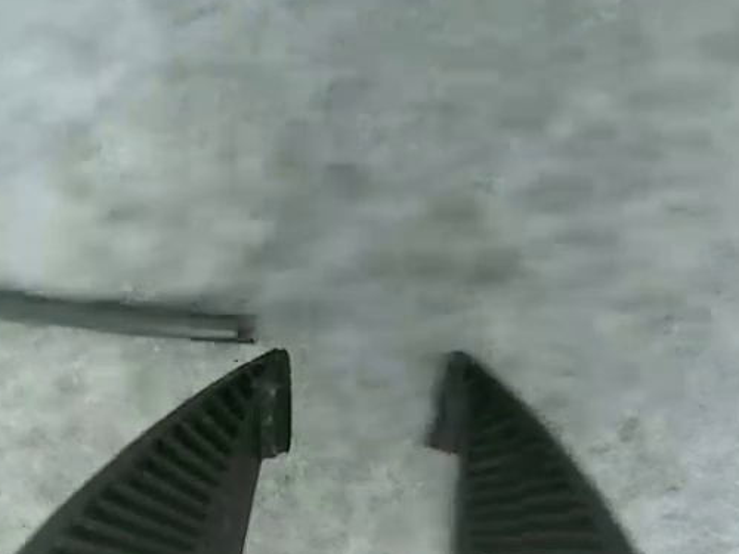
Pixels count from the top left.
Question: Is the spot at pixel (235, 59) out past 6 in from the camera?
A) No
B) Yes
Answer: A) No

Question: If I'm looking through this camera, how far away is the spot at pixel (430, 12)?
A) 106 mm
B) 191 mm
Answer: A) 106 mm

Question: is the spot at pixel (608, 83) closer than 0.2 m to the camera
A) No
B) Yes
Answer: B) Yes

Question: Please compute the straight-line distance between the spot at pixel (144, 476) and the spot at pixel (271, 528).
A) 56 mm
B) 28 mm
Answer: A) 56 mm

